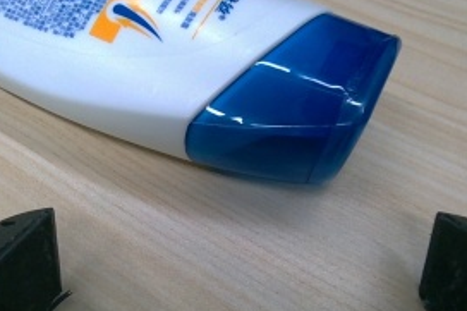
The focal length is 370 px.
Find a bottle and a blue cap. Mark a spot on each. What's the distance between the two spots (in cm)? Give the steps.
Bottle: pixel (225, 76), depth ≈ 8.9 cm
Blue cap: pixel (277, 129), depth ≈ 8.9 cm
Offset across the image ≈ 1.8 cm
Depth offset = 8.9 − 8.9 = 0.0 cm
Straight-line distance = √(offset across the image² + depth offset²) = √(1.8² + 0.0²) = 1.8 cm
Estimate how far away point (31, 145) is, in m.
0.116
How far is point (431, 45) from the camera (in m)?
0.137
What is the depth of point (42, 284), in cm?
7.4
